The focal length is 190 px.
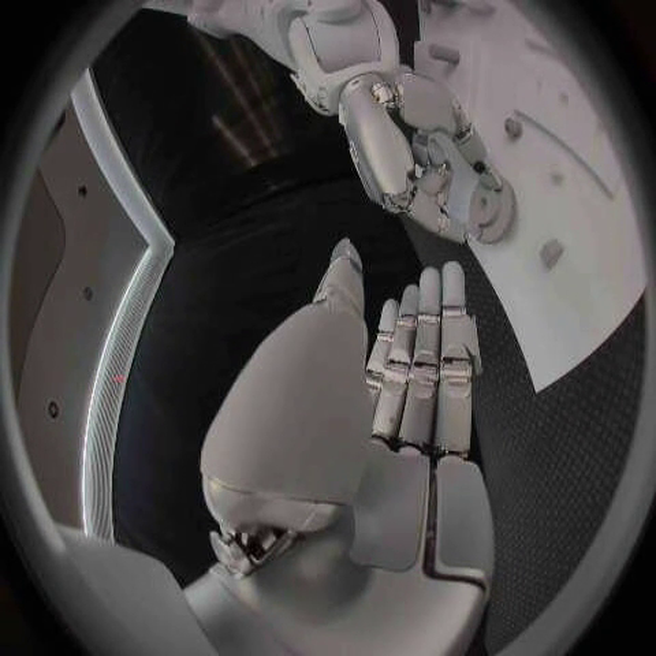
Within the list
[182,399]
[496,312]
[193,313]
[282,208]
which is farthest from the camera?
[282,208]

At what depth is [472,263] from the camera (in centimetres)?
22.3

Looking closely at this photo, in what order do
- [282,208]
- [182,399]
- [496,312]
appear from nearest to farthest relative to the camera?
[496,312], [182,399], [282,208]

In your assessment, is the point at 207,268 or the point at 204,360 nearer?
the point at 204,360

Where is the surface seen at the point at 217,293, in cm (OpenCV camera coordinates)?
(-63.3, -15.9, 92.2)

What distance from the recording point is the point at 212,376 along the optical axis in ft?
2.302

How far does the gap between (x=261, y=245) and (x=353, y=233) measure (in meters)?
0.542

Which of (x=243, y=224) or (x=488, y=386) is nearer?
(x=488, y=386)

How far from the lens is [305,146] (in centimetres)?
107.7

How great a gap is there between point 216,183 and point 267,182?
0.414 m

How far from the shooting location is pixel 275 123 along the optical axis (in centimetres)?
92.8

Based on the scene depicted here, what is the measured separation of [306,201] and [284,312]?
75.3 centimetres

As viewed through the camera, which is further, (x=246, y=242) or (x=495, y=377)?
(x=246, y=242)

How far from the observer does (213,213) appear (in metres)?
1.291

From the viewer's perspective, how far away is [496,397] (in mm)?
196

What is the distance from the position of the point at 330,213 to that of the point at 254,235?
49.6 cm

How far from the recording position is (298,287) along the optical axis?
0.822 m

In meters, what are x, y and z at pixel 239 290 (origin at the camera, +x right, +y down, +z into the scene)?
(-0.474, -0.159, 0.891)

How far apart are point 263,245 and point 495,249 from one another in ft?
3.602

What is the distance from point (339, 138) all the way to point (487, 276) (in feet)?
4.387

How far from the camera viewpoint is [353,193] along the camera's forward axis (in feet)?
3.663

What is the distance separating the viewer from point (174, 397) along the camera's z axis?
2.270ft

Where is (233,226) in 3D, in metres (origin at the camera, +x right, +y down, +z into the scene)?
(-0.755, -0.629, 1.233)
